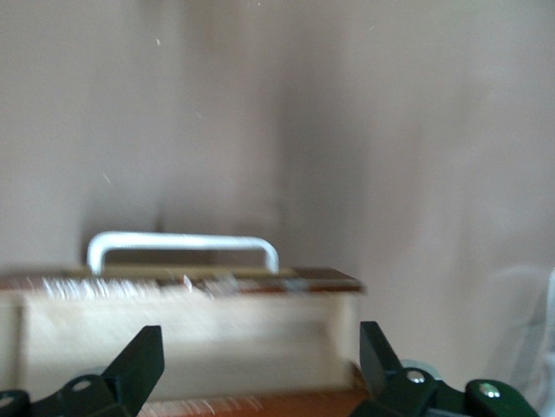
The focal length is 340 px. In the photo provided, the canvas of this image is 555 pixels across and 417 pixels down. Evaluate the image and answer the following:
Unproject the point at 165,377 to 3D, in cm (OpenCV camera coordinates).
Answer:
(-12.6, 18.0, 36.5)

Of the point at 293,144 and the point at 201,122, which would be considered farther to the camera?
the point at 293,144

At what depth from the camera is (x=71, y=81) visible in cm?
41.6

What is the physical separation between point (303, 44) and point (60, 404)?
0.49 metres

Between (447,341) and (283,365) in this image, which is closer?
(283,365)

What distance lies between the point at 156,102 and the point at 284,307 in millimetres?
308

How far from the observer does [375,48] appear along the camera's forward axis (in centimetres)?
50.9

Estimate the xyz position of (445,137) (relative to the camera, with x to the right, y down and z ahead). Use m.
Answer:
(0.269, -0.121, 0.545)

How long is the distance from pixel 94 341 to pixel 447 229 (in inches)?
20.82

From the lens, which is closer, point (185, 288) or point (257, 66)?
point (185, 288)

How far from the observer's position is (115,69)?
0.43 metres

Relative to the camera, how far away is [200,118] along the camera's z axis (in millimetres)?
455

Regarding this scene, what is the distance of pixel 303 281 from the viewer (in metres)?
0.31

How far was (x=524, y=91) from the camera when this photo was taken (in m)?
0.58

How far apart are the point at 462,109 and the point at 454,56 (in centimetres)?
8.4

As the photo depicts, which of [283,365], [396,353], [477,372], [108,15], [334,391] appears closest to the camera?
[334,391]

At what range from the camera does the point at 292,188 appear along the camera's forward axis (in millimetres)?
490

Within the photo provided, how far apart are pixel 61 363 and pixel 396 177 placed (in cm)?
50.0

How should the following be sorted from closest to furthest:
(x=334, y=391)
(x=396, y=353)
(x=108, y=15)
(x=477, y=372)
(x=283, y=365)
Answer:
(x=334, y=391) → (x=283, y=365) → (x=108, y=15) → (x=396, y=353) → (x=477, y=372)

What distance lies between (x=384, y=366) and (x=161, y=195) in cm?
39.1

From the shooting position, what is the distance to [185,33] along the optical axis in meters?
0.45

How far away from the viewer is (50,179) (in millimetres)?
416

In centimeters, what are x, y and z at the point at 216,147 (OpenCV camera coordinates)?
(-8.8, -8.9, 46.2)
